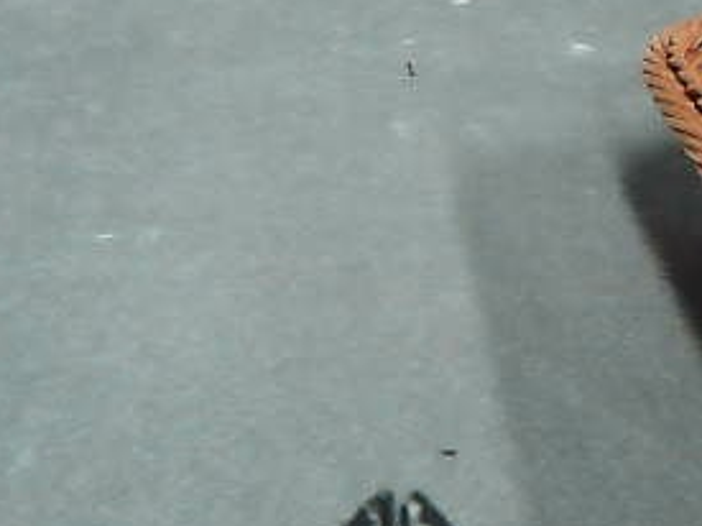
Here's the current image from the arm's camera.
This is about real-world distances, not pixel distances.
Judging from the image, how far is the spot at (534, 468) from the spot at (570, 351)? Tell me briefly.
About 2.0 inches, straight-line.
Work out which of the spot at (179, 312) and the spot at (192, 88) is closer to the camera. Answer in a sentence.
The spot at (179, 312) is closer.
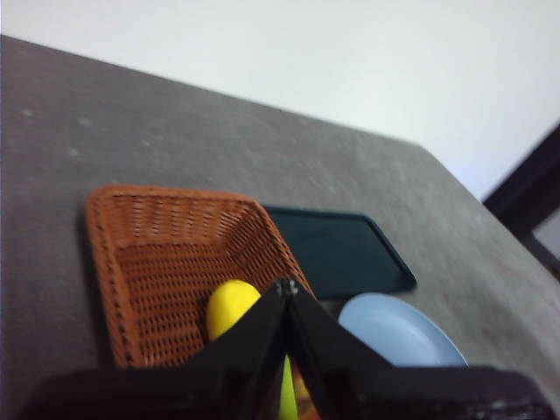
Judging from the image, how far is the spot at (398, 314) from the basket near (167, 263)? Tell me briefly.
About 12.3 inches, straight-line.
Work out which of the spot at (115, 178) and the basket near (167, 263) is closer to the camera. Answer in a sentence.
The basket near (167, 263) is closer.
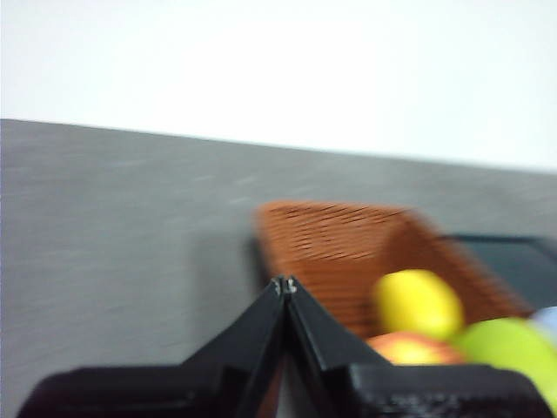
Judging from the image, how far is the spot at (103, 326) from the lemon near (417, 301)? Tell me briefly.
About 9.5 inches, straight-line.
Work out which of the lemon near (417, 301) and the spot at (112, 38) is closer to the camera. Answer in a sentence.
The lemon near (417, 301) is closer.
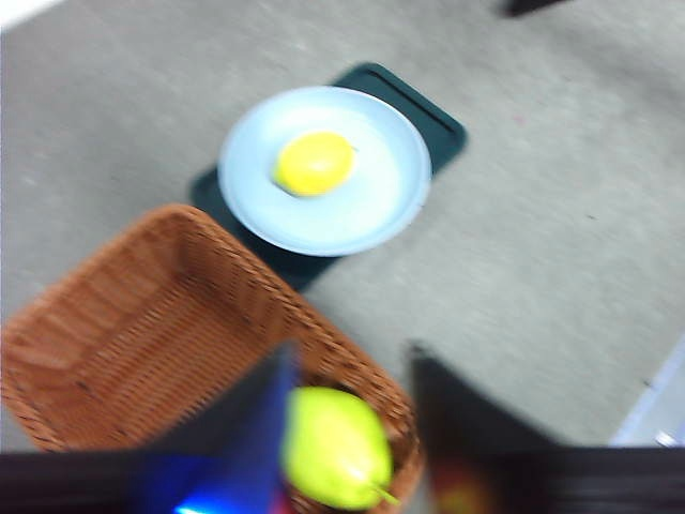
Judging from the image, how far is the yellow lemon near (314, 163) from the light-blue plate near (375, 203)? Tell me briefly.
About 3.0 inches, straight-line.
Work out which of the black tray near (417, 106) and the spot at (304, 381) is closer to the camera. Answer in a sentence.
The spot at (304, 381) is closer.
